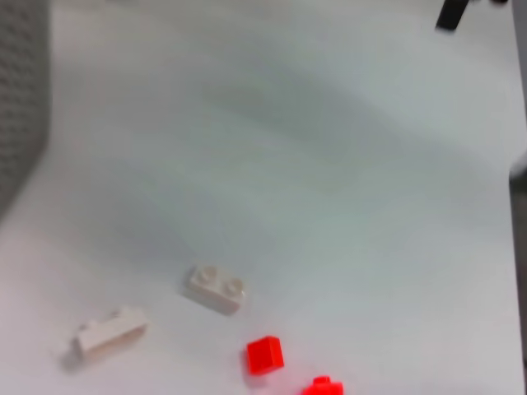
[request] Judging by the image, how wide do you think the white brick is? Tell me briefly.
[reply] Something like 0.9 in.
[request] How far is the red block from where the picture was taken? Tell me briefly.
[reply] It's roughly 10.2 in from the lens.
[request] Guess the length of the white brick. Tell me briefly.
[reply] Looks like 1.4 in.
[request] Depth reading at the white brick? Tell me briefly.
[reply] I'd estimate 10.8 in.
